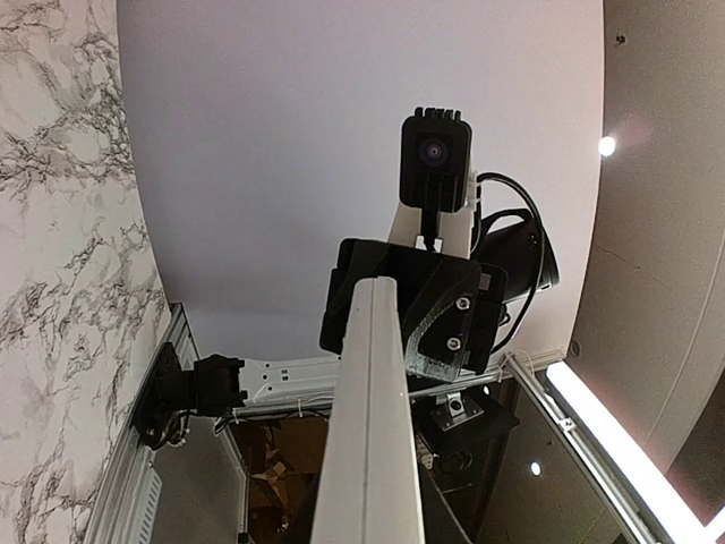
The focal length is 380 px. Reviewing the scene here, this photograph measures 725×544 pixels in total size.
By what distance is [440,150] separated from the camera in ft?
0.610

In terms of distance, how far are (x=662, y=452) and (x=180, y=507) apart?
2.333 meters

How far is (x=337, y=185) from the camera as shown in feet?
2.151

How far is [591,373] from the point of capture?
2.223m

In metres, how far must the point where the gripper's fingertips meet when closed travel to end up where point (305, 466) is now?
2.785

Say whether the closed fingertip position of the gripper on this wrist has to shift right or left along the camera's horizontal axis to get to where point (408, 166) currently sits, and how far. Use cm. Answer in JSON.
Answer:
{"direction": "right", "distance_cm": 1.9}

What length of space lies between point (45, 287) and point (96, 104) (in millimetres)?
272

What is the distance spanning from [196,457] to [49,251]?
483mm

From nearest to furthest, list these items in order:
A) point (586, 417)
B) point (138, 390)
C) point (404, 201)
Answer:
point (404, 201)
point (138, 390)
point (586, 417)

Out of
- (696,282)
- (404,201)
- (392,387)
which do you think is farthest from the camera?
(696,282)

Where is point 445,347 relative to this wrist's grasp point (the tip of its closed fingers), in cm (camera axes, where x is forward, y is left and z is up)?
(9.4, -3.7, 1.9)

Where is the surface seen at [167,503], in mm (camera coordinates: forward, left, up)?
(452, 305, -336)

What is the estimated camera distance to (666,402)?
5.167 ft

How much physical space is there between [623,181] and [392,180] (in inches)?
70.45

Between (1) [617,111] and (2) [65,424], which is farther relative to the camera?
(1) [617,111]

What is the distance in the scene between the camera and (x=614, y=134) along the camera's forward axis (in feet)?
5.728

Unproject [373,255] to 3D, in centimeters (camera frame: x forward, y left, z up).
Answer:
(19.5, -0.2, 1.2)

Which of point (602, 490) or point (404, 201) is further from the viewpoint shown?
point (602, 490)

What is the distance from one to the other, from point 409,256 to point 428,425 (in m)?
0.796

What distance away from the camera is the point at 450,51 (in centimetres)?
58.7

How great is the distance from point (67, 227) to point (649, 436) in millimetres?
2580

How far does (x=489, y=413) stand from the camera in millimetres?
869

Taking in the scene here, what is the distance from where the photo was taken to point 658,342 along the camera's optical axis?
1643 millimetres

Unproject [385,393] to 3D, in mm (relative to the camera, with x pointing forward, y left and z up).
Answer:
(78, -3, -24)

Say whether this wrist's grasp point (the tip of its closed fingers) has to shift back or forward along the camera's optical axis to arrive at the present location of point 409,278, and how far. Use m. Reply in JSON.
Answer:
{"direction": "forward", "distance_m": 0.112}

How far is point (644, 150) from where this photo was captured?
1569 mm
